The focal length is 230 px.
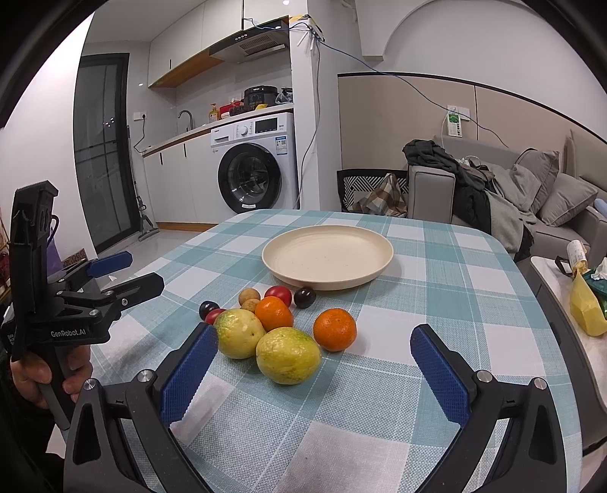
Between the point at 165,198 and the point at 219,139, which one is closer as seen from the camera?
the point at 219,139

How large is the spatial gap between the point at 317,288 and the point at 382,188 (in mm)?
1614

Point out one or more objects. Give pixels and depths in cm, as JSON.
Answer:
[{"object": "cream plate", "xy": [327, 254], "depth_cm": 39.5}]

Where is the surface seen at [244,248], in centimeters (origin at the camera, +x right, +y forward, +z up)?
(-13.6, 44.1, 2.7)

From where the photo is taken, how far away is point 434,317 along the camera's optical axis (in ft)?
0.816

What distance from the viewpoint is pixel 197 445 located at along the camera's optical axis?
0.413 feet

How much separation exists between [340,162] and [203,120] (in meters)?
1.743

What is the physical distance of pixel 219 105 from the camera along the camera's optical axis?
6.488ft

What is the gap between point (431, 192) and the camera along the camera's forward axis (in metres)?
0.949

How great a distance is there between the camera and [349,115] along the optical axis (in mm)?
1676

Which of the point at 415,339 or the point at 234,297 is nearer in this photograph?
the point at 415,339

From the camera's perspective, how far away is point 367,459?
0.121m

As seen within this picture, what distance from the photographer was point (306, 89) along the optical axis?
1031 millimetres

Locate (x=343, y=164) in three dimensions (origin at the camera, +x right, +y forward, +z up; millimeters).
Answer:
(253, 1934, 875)

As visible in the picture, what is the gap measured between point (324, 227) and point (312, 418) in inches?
14.16

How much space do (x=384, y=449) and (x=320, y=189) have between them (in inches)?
54.32

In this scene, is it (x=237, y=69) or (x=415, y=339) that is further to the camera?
(x=237, y=69)

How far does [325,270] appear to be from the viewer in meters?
0.352
